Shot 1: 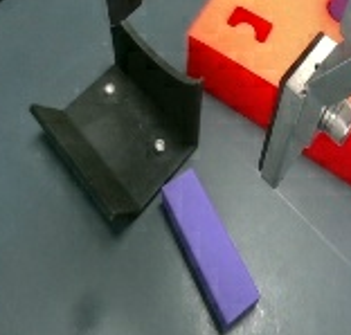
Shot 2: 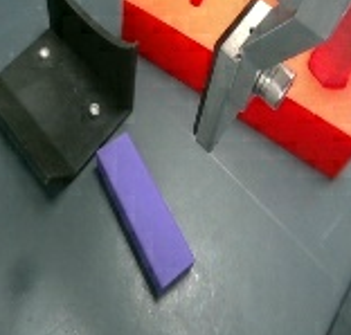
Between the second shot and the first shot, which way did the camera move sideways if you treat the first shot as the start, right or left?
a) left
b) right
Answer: b
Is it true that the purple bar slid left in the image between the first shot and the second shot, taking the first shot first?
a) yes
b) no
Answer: a
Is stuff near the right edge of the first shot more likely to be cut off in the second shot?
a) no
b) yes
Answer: a
